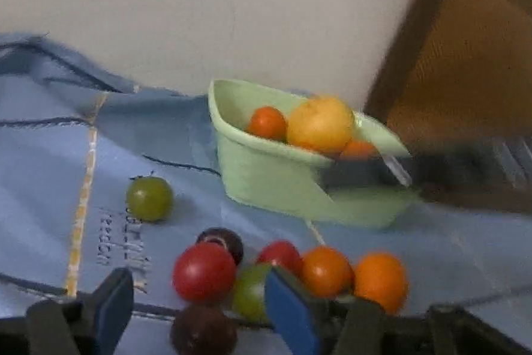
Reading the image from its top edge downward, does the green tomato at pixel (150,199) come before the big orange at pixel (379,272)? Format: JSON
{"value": "yes"}
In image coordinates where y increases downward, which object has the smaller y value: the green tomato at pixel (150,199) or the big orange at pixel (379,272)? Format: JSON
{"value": "the green tomato"}
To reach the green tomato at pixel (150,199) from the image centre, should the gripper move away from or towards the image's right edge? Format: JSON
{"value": "away from"}
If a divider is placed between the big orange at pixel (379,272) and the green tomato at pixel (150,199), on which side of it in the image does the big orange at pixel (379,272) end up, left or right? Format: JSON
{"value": "right"}
